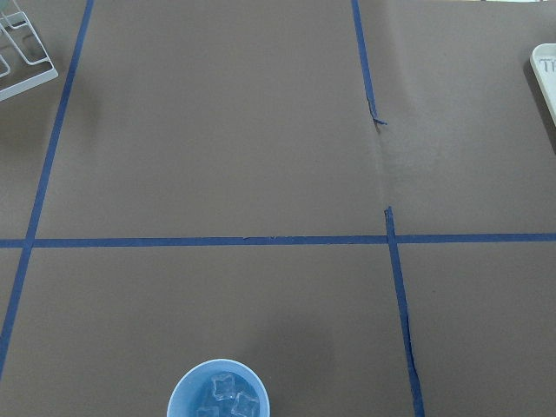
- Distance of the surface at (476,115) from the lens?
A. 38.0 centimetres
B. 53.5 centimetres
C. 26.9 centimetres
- B. 53.5 centimetres
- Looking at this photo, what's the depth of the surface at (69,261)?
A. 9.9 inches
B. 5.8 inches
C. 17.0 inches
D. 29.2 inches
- C. 17.0 inches
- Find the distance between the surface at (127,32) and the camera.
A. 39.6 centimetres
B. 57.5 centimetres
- B. 57.5 centimetres
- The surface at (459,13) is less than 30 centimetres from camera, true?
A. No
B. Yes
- A. No
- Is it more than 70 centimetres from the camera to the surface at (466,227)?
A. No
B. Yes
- A. No
